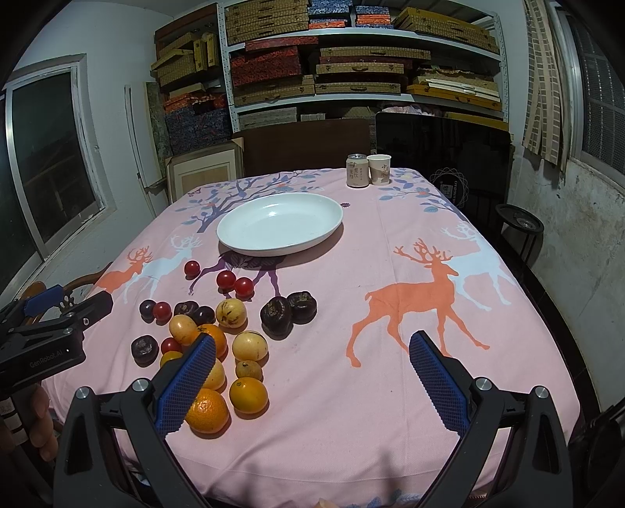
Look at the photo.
[request] Identify whichever of the surface at 447,184 and the surface at 183,406 lies farther from the camera. Answer in a sentence.
[reply] The surface at 447,184 is farther.
[request] camera to the surface at 167,314 distance pls
Tell me briefly.
[reply] About 31.2 cm from the camera.
[request] Need depth of the surface at 419,134 from the camera. Tell me briefly.
[reply] Approximately 118.3 cm.
[request] Along the viewing direction, how far away is the surface at 338,356? Tell me briefly.
[reply] Depth: 25.4 cm.
[request] From where this photo was taken, how far away is the surface at 218,74? Answer in a sentence.
[reply] Its depth is about 132.6 cm.
[request] How far away from the viewer does the surface at 370,86 sit? Tell me briefly.
[reply] Around 113.5 cm.
[request] Based on this photo, what's the distance between the surface at 419,134 and the surface at 167,314? Tell me briefly.
[reply] About 149.2 cm.
